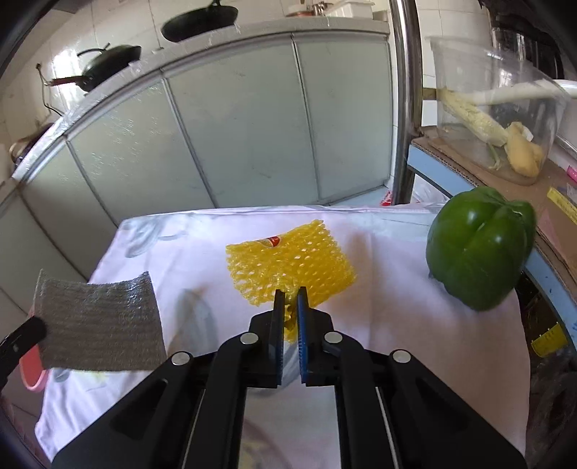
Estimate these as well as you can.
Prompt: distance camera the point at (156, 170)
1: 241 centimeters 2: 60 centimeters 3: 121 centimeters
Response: 2

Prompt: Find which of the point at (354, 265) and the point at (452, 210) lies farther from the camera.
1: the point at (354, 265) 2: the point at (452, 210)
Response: 1

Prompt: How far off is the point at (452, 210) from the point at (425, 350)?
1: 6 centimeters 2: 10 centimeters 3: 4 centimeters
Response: 2

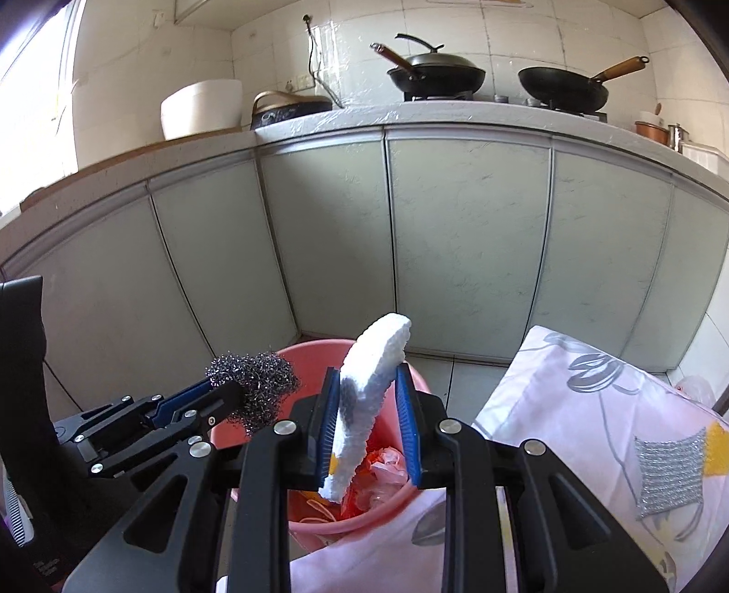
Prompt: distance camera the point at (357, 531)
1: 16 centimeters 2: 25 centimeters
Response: 1

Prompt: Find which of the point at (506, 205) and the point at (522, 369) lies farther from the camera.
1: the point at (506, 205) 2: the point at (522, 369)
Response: 1

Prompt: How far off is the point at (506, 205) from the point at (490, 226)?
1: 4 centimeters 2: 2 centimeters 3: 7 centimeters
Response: 3

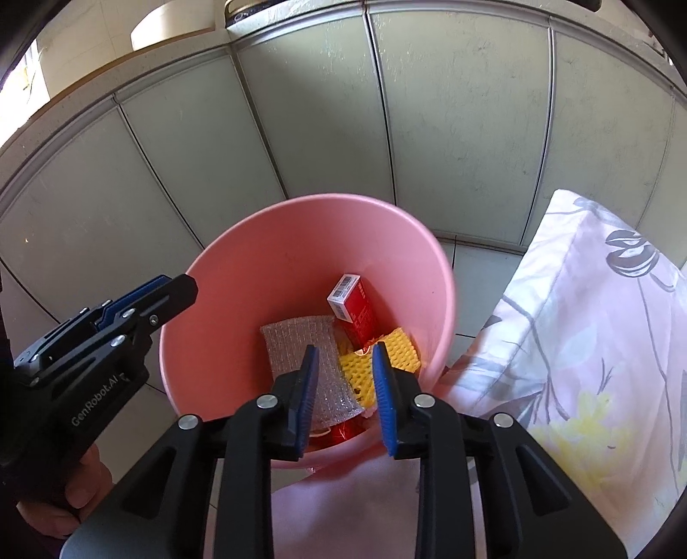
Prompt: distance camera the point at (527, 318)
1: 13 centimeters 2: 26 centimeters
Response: 1

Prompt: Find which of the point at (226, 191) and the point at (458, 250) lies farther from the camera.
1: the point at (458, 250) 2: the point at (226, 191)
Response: 1

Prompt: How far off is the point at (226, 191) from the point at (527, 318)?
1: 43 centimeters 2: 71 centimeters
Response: 2

